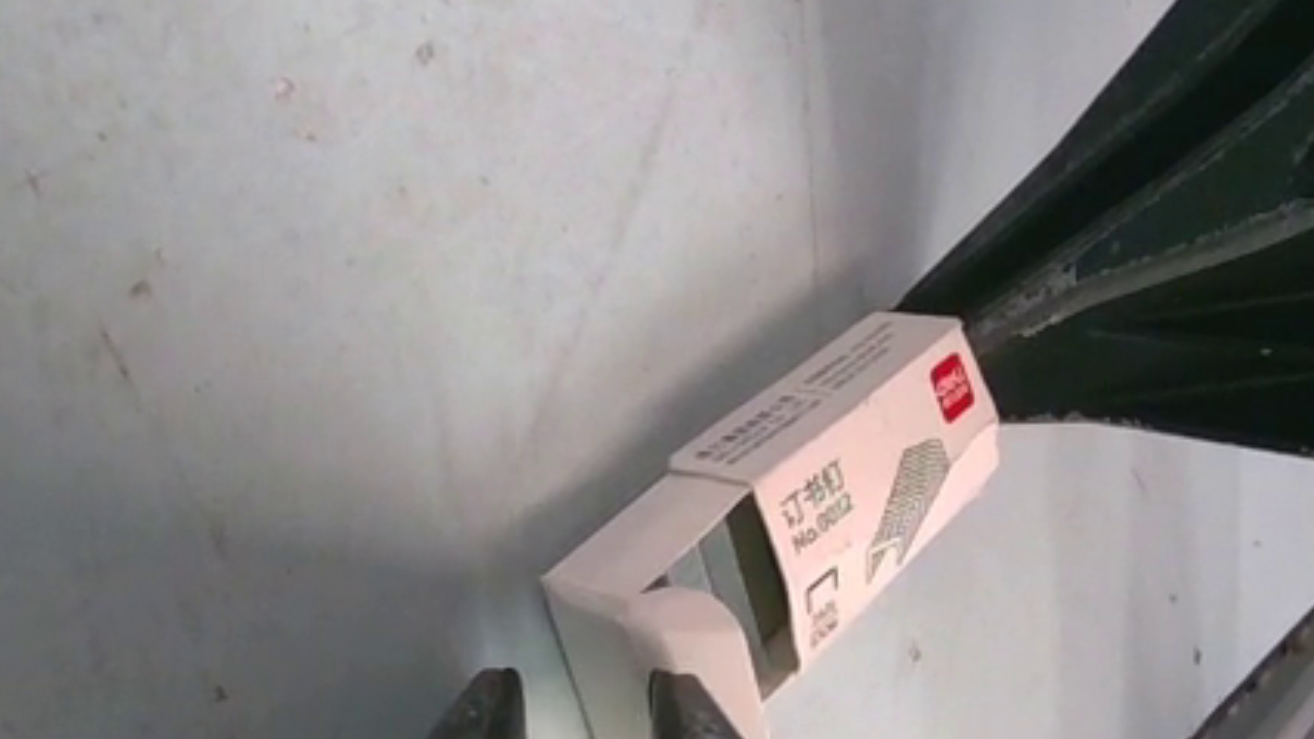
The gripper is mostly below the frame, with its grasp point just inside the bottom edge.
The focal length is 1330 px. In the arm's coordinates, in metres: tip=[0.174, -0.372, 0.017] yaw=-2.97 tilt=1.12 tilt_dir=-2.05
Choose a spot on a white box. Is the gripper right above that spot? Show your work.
White box: pixel (712, 589)
Spot straight below the gripper: (514, 693)
Gap right in the image ≈ 0.017 m
Gap up in the image ≈ 0.011 m
Image right, in the arm's axes = (cos(yaw), sin(yaw)) = (cos(-2.97), sin(-2.97)) = (-0.985, -0.171)
Image up, in the arm's axes = (-sin(yaw), cos(yaw)) = (0.171, -0.985)
Move = gap right * image right + gap up * image up = 0.017 * (-0.985, -0.171) + 0.011 * (0.171, -0.985) = (-0.015, -0.014) m
Target = tip + move = (0.174, -0.372) + (-0.015, -0.014) = (0.159, -0.386) m
Distance to move = sqrt((-0.015)^2 + (-0.014)^2) = 0.021 m
Lined up (within 0.02 m)? 0.021 >= 0.02, so no
